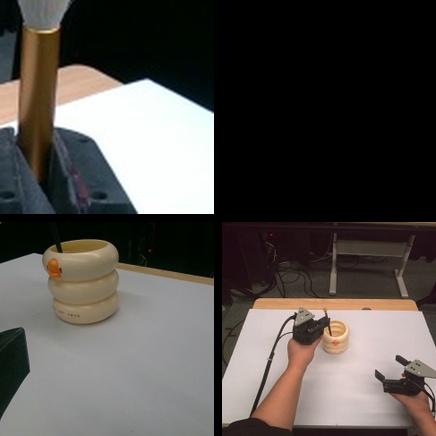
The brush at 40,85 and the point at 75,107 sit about 38.9 centimetres from each other.
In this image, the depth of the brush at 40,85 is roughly 9.7 centimetres.
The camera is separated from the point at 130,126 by 48.1 centimetres.
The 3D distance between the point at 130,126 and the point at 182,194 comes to 10.4 centimetres.
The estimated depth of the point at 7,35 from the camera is 256.8 centimetres.
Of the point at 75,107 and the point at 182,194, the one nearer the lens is the point at 182,194.
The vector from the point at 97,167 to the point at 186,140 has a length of 39.8 centimetres.
